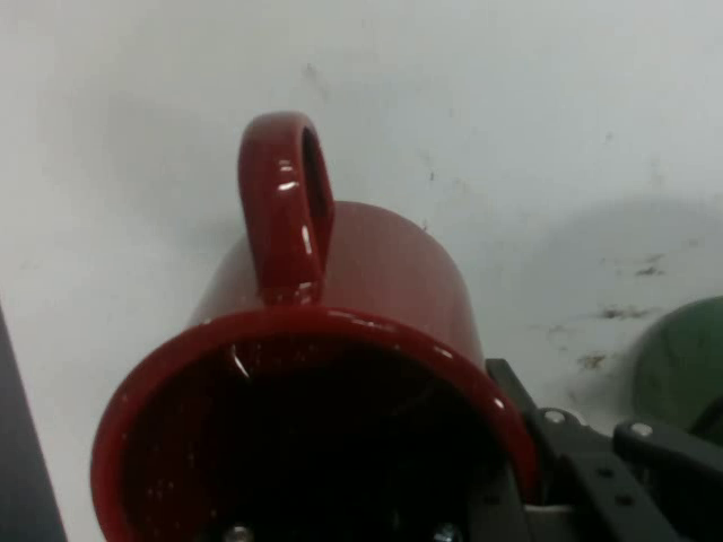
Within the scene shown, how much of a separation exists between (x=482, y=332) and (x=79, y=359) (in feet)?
0.596

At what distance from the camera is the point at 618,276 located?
0.269m

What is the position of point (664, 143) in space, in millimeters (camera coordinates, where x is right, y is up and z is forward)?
(110, 46, 252)

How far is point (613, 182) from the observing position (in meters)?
0.258

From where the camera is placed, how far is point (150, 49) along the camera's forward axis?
0.265 m

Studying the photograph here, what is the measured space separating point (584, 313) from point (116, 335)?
20.2 cm

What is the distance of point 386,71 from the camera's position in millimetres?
256

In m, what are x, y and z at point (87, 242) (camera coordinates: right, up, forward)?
(-0.117, 0.012, 0.294)

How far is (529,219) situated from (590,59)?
62mm

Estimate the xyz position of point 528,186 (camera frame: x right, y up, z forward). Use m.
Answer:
(0.064, 0.032, 0.263)

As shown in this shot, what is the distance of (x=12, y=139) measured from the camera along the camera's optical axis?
28.4cm

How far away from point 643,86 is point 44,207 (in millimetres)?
242

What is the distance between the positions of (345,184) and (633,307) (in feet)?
0.407

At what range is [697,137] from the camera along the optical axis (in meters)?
0.250

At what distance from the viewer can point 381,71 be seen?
0.842ft

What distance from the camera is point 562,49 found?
0.808ft

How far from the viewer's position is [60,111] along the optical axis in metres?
0.278

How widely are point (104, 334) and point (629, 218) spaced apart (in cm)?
22.7
